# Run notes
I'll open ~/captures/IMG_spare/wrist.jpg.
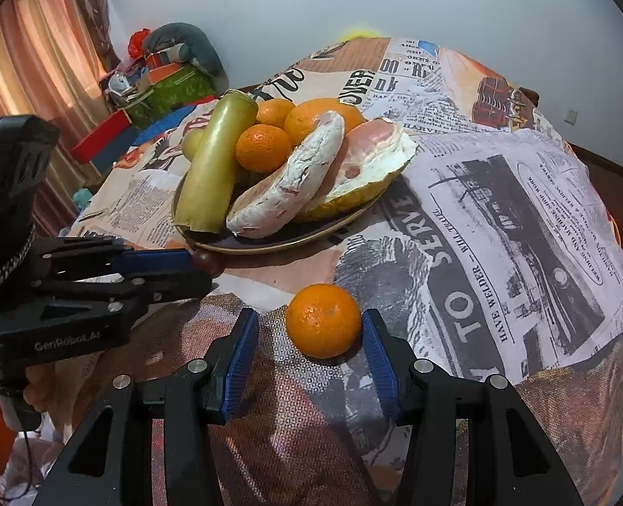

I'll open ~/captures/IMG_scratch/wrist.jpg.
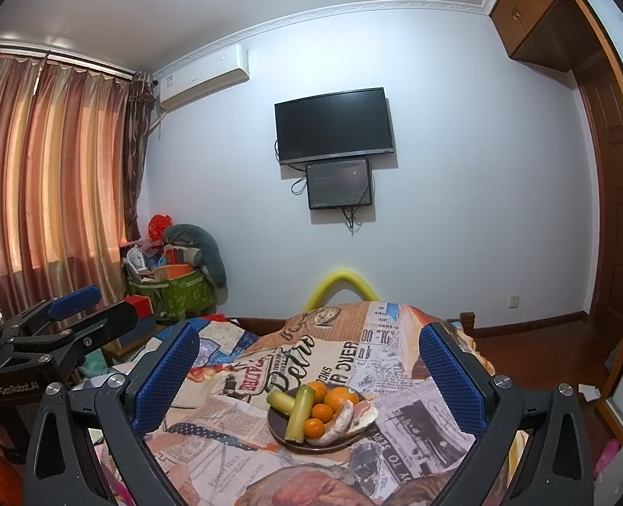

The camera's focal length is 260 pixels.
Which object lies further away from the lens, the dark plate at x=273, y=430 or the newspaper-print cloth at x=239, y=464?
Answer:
the dark plate
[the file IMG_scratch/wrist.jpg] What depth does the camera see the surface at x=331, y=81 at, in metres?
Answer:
1.517 meters
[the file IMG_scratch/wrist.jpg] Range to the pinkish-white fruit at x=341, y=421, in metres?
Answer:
0.364 meters
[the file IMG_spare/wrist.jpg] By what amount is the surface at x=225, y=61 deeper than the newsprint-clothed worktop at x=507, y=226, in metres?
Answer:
1.140 meters
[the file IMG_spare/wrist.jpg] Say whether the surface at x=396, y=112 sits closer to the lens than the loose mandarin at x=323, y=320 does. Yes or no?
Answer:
no
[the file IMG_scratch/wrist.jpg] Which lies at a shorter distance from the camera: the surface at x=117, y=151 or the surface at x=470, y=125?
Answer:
the surface at x=470, y=125
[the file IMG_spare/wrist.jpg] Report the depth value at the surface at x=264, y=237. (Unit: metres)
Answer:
0.156 meters
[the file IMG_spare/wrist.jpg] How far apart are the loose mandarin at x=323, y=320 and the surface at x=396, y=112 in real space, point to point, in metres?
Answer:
0.297 meters
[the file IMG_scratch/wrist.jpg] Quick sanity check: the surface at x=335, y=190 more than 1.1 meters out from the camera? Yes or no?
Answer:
yes
